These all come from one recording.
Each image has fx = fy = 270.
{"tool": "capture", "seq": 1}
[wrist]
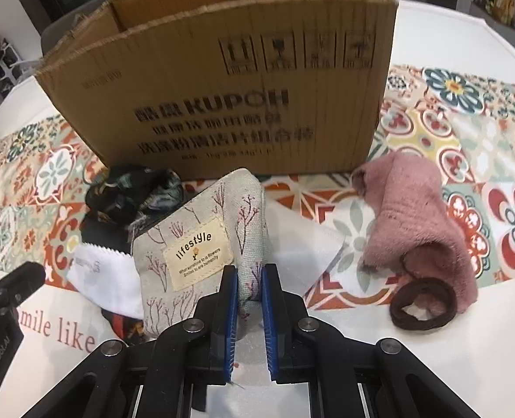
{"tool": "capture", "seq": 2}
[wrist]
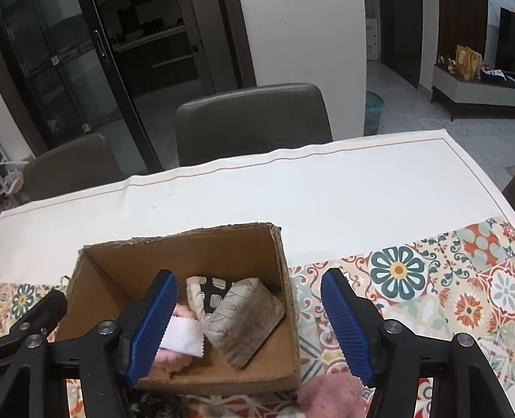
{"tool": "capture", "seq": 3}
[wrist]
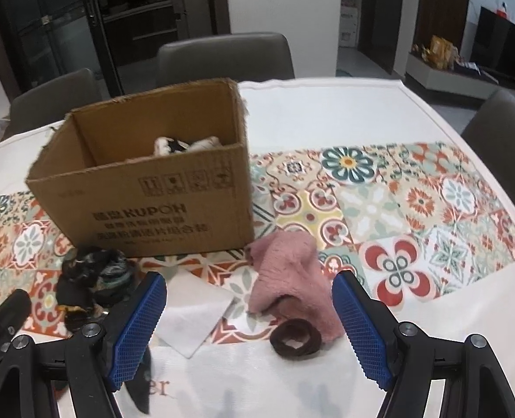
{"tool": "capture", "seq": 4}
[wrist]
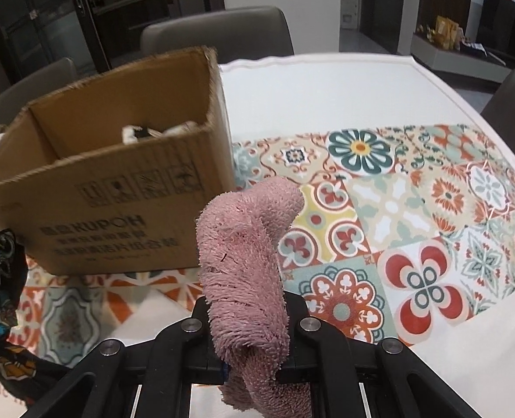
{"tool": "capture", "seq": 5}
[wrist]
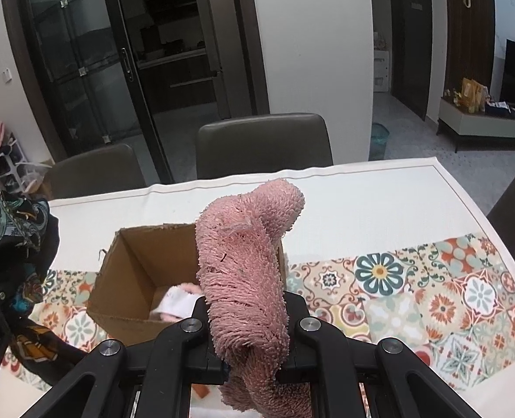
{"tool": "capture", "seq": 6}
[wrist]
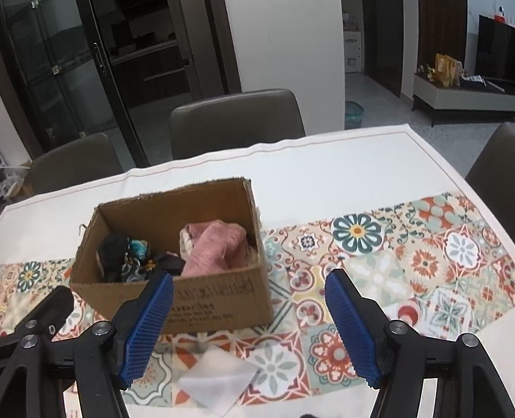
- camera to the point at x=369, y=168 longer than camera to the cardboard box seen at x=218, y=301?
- yes
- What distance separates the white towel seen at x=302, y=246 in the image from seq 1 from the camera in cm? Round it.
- 19 centimeters
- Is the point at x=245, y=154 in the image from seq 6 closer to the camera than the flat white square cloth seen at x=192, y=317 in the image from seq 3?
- no
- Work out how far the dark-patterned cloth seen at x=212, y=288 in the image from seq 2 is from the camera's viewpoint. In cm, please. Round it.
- 30 centimeters
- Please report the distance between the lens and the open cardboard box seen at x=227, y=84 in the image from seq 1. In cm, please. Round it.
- 14 centimeters
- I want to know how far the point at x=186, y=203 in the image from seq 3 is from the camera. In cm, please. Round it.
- 25 centimeters
